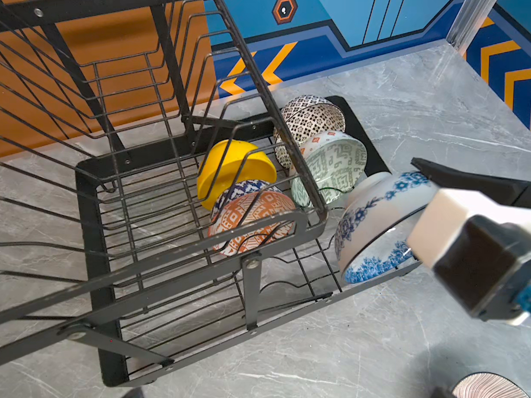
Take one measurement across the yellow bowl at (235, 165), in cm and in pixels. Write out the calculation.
Physical size ~ 9.3 cm
Edges: (196, 184), (265, 153)
Size in the image = sqrt((265 - 196)**2 + (184 - 153)**2) = 76 px
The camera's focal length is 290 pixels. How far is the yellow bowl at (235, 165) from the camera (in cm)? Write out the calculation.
Depth = focal length * physical size / size in the image = 290 * 9.3 / 76 = 35.5 cm
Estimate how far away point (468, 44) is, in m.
0.695
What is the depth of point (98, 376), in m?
0.352
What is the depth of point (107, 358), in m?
0.310
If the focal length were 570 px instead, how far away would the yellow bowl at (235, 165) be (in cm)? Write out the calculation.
Depth = focal length * physical size / size in the image = 570 * 9.3 / 76 = 69.8 cm
